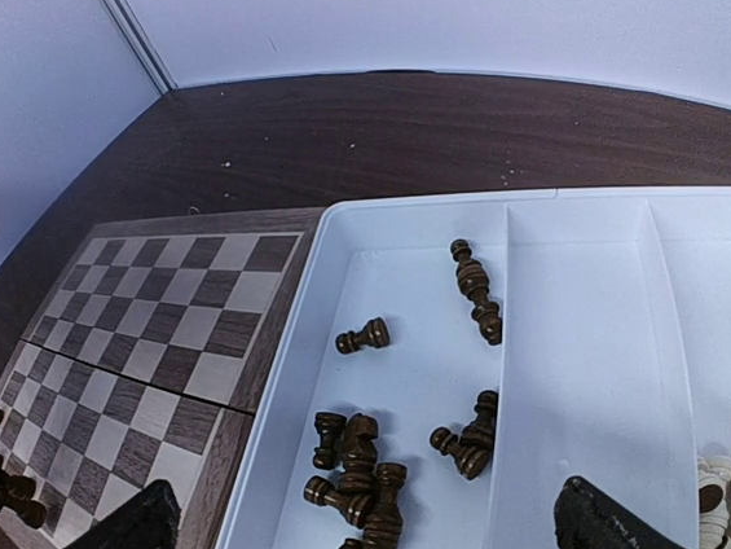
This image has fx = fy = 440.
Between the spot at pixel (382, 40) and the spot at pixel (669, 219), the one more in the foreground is the spot at pixel (669, 219).
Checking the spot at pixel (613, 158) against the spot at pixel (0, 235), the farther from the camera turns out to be the spot at pixel (0, 235).
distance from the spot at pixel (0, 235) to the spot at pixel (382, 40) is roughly 62.1 centimeters
